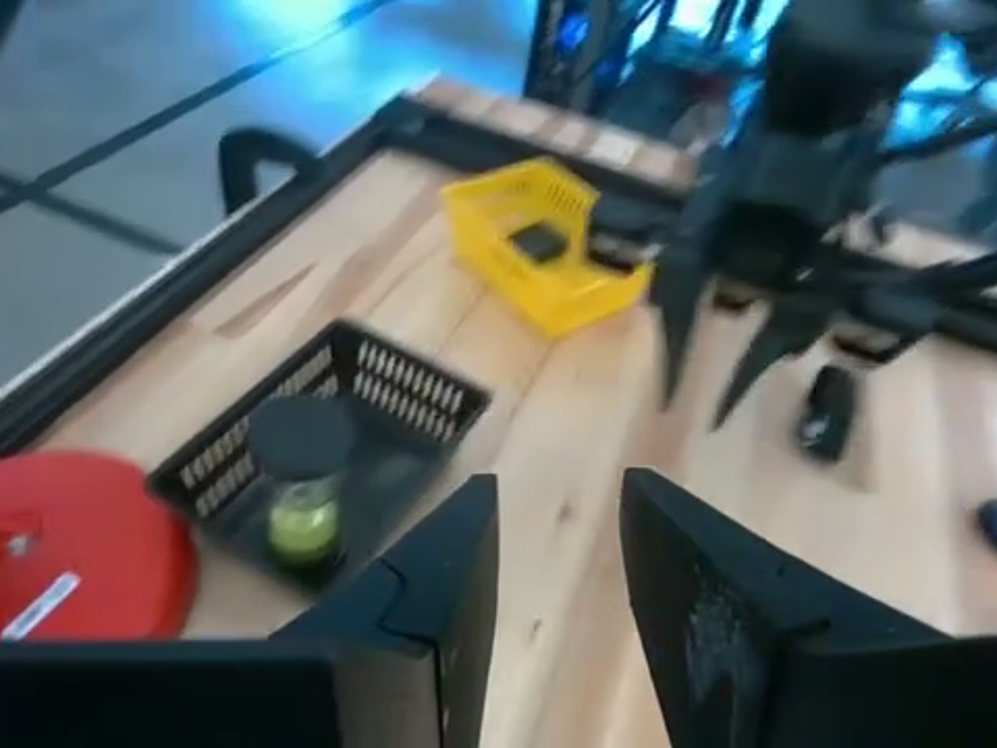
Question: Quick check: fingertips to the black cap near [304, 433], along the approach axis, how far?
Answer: Approximately 0.174 metres.

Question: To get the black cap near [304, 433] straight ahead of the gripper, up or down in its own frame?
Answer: Down.

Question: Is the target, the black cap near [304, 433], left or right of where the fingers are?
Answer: Left.

